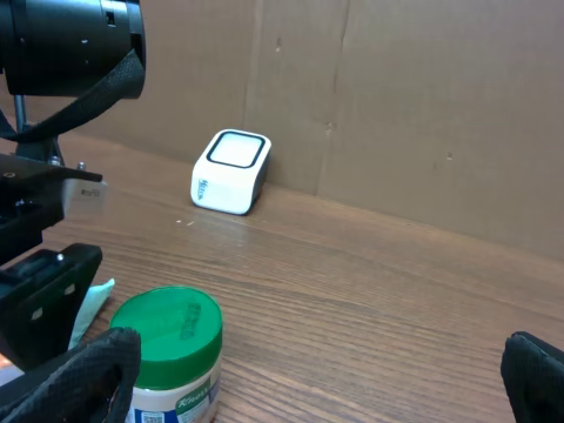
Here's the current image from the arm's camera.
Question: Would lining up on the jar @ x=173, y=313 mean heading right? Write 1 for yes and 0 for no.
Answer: 0

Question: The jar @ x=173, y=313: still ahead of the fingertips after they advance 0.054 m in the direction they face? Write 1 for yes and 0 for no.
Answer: 1

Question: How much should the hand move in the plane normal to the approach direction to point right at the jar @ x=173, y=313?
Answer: left: 0.095 m and down: 0.088 m

